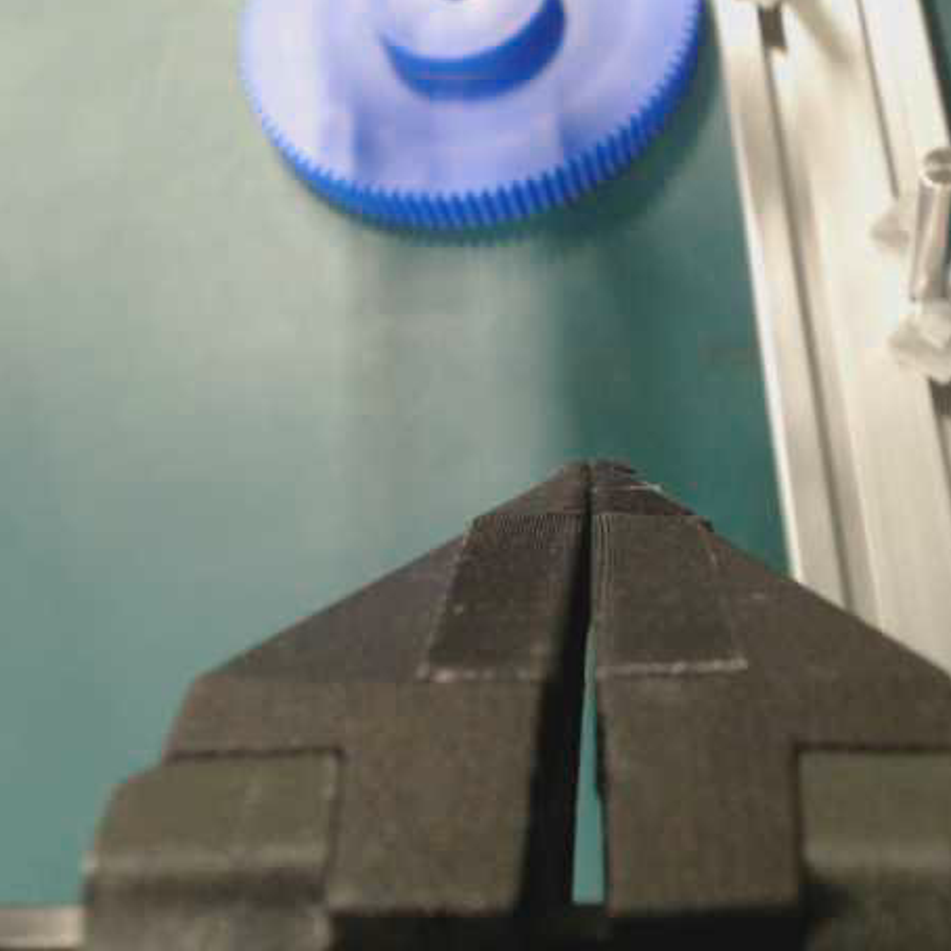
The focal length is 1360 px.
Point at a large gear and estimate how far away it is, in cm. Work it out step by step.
Location: (443, 86)
Edges: (246, 86), (686, 86)
Apparent size = 686 - 246 = 440 px
Real size ≈ 14.2 cm
Depth = focal length * real size / apparent size = 1360 * 14.2 / 440 = 43.9 cm
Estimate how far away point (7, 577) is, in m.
0.393
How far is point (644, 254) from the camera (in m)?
0.408
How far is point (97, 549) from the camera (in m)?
0.393
